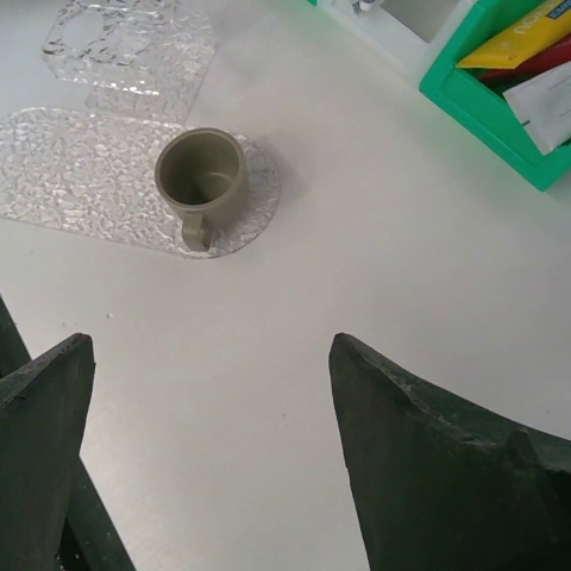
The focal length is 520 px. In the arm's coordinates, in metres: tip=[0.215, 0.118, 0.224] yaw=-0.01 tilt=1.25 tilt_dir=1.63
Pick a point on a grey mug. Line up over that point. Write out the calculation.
Grey mug: pixel (204, 181)
Where the gripper would land: (283, 419)
Error right in the picture ≈ -0.053 m
Error up in the picture ≈ 0.184 m
Picture right, in the arm's axes = (cos(yaw), sin(yaw)) = (cos(-0.01), sin(-0.01)) = (1.000, -0.010)
Picture up, in the arm's axes = (-sin(yaw), cos(yaw)) = (0.010, 1.000)
Move = error right · picture right + error up · picture up = -0.053 · (1.000, -0.010) + 0.184 · (0.010, 1.000) = (-0.051, 0.185) m
Target = tip + move = (0.215, 0.118) + (-0.051, 0.185) = (0.164, 0.303) m
Distance to move = √((-0.051)² + 0.185²) = 0.192 m
Lined up to begin with (within 0.02 m)? 0.192 ≥ 0.02, so no
